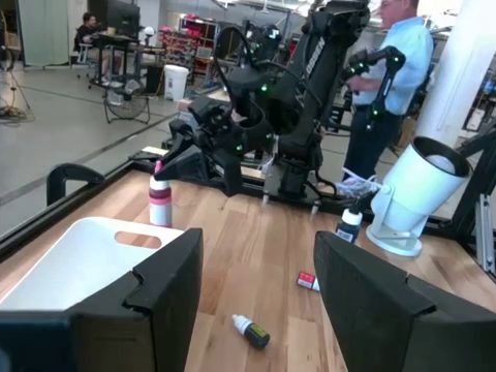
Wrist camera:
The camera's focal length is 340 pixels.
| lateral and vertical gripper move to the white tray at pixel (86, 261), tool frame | left 16 cm and down 13 cm |
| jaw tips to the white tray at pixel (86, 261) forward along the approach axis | 19 cm |
